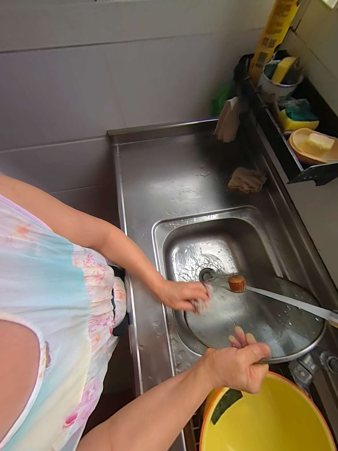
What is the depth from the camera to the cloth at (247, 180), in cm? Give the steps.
Edges: (231, 175), (263, 184)
Physical size parallel to the image plane ≈ 12.8 cm
Size in the image = sqrt((263 - 231)^2 + (184 - 175)^2) = 33 px
Focal length ≈ 150 px
Distance = focal length * physical size / size in the image = 150 * 12.8 / 33 = 58.2 cm
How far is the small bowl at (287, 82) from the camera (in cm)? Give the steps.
Edges: (258, 80), (302, 80)
Physical size parallel to the image plane ≈ 11.5 cm
Size in the image = 302 - 258 = 44 px
Distance = focal length * physical size / size in the image = 150 * 11.5 / 44 = 39.2 cm
